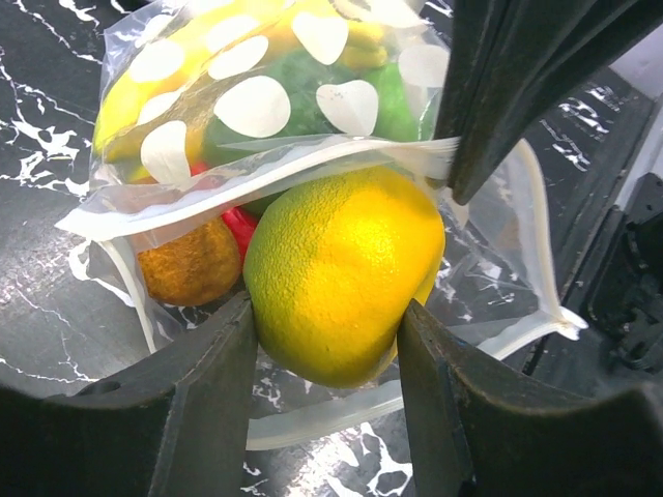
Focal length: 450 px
I need to know which is nearer the camera, pixel (477, 46) or pixel (557, 117). pixel (477, 46)
Compute the depth of pixel (322, 252) in camera coordinates. Report lengths in cm. Digits only. 12.0
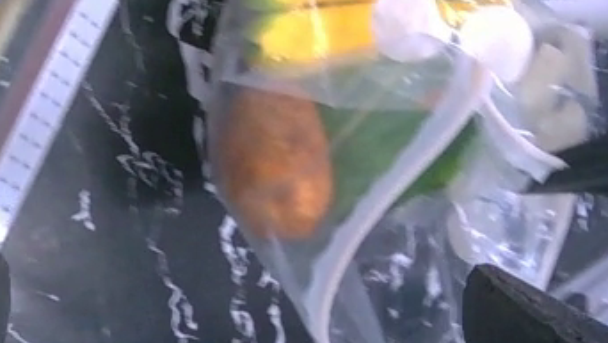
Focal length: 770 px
I need to know which is nearer the camera, pixel (148, 237) or pixel (402, 45). pixel (402, 45)
Compute the depth of pixel (11, 73) in camera coordinates. Report lengths in cm. Digits only. 20.8
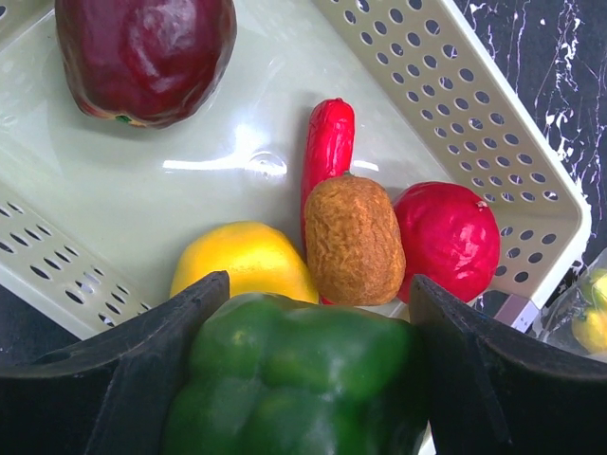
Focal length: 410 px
I need to know which is nearer the camera, pixel (514, 233) or pixel (109, 39). pixel (109, 39)
Compute the depth of pixel (201, 163) in camera coordinates. Report lengths in cm. Digits only. 23.5
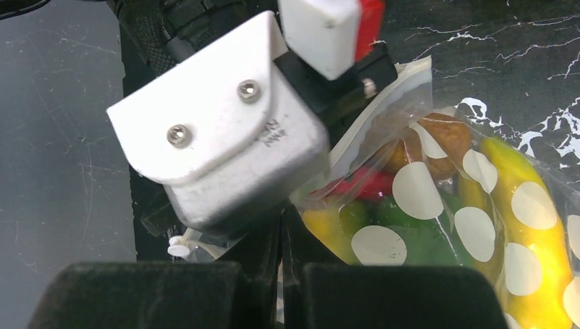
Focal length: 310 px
I need to know which is nearer the camera, pixel (202, 78) or pixel (435, 167). pixel (202, 78)
Compute the depth of pixel (402, 259) in camera coordinates. Report lengths in cm. Digits only. 15.9
